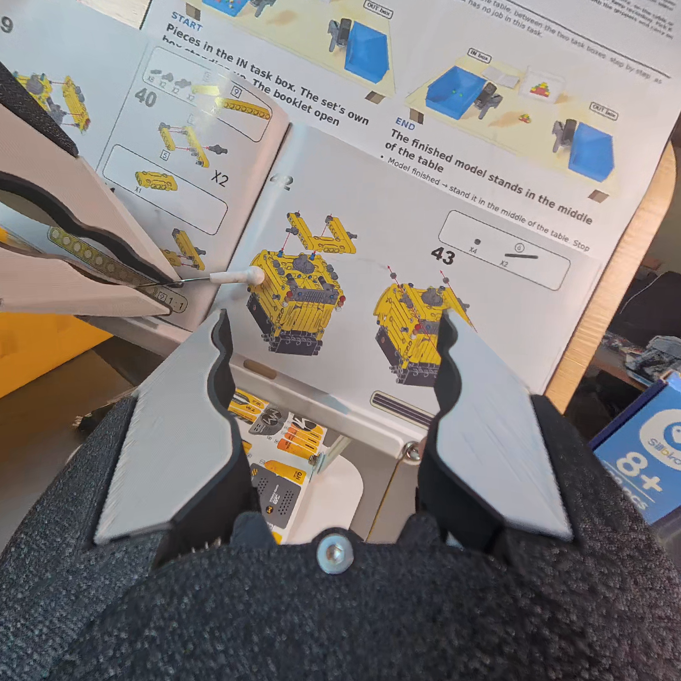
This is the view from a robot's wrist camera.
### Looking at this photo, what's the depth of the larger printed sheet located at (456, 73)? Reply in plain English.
Maybe 177 millimetres.

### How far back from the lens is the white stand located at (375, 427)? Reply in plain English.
About 172 millimetres.

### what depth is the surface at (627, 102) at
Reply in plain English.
About 173 millimetres.

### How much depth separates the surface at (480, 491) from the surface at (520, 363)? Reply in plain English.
by 115 millimetres

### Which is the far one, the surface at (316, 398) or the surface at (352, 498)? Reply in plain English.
The surface at (352, 498) is the more distant one.

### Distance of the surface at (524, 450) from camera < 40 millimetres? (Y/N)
N

